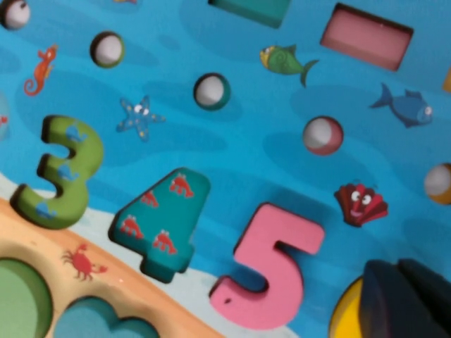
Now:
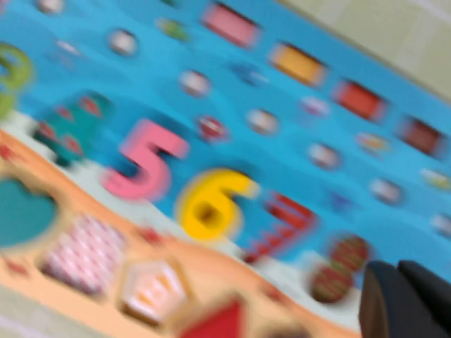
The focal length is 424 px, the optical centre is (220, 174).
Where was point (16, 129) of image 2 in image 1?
[96, 233]
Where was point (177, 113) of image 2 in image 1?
[304, 186]
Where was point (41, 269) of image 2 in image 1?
out of view
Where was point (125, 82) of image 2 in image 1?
[225, 151]
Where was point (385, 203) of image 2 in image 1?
out of view
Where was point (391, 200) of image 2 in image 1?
out of view
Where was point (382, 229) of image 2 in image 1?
out of view
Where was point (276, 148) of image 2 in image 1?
out of view
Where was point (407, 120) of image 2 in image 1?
out of view
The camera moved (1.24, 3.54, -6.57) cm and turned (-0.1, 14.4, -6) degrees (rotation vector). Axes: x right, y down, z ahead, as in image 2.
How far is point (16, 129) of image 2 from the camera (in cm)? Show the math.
Match in image 1: (96, 233)
Lens distortion: small
Corrected for the turn = (96, 233) rotated by (0.1, -14.4, 6) degrees = (-38, 218)
Shift in y = 218 - 129 = 89 px
Pixels from centre = 218 - 174 = 44 px
Depth = (focal length * move down - pixels from centre * move ahead) / shift = (424 * 3.54 - 44 * (-6.57)) / 89 = (1500.96 - (-289.08)) / 89 = 1790.04 / 89 = 20.1 cm
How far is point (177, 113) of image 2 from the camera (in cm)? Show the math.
Match in image 1: (304, 186)
Lens distortion: small
Corrected for the turn = (304, 186) rotated by (0.1, -14.4, 6) degrees = (195, 188)
Shift in y = 188 - 113 = 75 px
Pixels from centre = 188 - 174 = 14 px
Depth = (focal length * move down - pixels from centre * move ahead) / shift = (424 * 3.54 - 14 * (-6.57)) / 75 = (1500.96 - (-91.98)) / 75 = 1592.94 / 75 = 21.2 cm
